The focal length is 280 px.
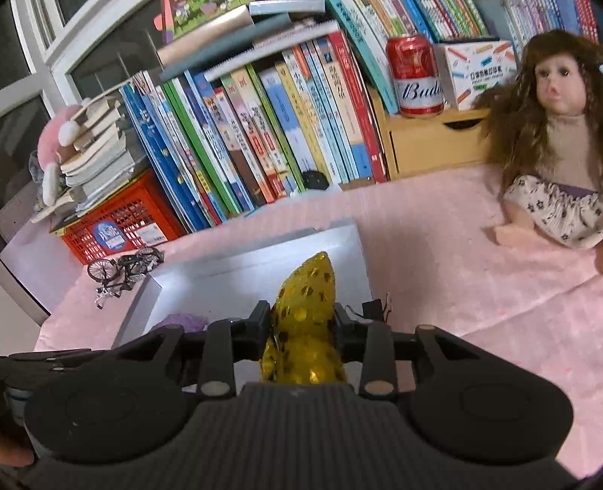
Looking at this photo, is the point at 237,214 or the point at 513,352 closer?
the point at 513,352

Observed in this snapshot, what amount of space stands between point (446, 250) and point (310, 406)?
0.863 ft

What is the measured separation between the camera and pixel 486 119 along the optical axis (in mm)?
306

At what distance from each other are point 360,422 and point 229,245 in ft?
1.28

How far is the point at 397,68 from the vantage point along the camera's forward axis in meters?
0.30

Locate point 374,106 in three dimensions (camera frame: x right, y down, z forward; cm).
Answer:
(10.1, -17.7, 33.5)

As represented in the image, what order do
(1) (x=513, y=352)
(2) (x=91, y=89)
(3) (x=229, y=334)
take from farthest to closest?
(2) (x=91, y=89) > (1) (x=513, y=352) > (3) (x=229, y=334)

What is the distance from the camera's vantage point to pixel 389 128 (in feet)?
1.16

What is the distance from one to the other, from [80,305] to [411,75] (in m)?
0.71

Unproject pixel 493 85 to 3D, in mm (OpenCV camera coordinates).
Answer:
(277, -217, 280)

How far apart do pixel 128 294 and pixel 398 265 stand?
42.3 centimetres

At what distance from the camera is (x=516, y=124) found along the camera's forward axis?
0.22 m

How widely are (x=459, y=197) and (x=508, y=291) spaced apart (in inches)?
6.09

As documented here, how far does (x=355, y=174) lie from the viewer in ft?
1.47

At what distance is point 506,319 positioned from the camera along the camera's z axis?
0.18 metres

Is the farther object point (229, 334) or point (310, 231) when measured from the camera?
point (310, 231)

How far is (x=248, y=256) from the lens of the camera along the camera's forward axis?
0.34m

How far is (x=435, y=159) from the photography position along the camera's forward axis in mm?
363

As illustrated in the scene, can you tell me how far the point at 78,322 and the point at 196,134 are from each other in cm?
41.8

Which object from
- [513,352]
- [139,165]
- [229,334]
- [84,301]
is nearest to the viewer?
[229,334]

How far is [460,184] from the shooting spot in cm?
33.2

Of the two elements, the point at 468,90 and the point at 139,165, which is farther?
the point at 139,165

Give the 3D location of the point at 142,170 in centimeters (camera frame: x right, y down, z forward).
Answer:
(-26.1, -11.7, 41.2)
